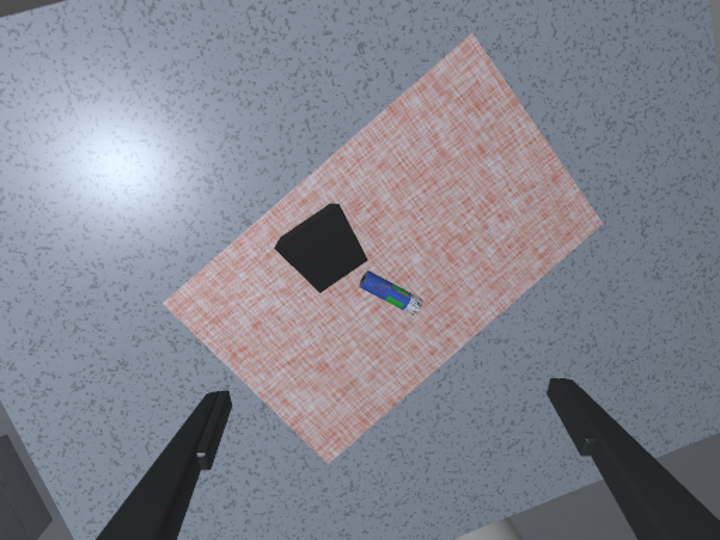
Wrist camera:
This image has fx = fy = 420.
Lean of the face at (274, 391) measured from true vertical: 90 deg
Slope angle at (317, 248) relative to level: 55 deg
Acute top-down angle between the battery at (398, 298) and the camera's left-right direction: 29 deg
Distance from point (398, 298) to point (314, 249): 12.2 cm
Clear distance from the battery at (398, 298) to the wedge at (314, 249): 0.9 cm
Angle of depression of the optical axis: 78 deg
